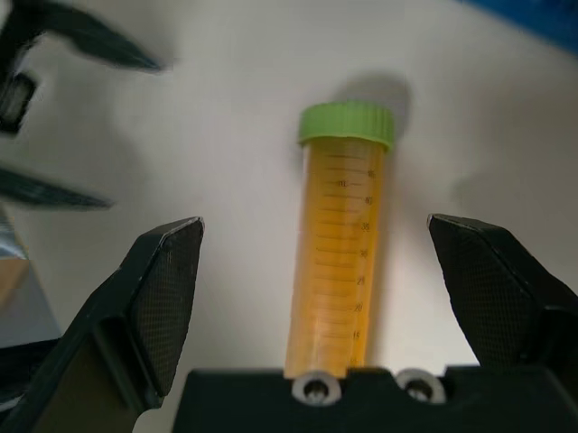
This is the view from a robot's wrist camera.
**Determine whether the spot at x=502, y=354 is located at a distance greater than 0.09 m from the camera.**
No.

**Determine whether the spot at x=250, y=251 is located at a distance greater than 0.07 m from the camera.**
Yes.

**Determine whether the spot at x=67, y=34 is located at a distance greater than 0.3 m from the camera.**
No.

**Determine whether the spot at x=556, y=290 is located at a distance greater than 0.03 m from the camera.**
Yes.

**Determine whether the spot at x=270, y=282 is located at a distance greater than 0.2 m from the camera.**
No.

**Determine whether the spot at x=354, y=136 is located at a distance greater than 0.2 m from the camera.**
No.

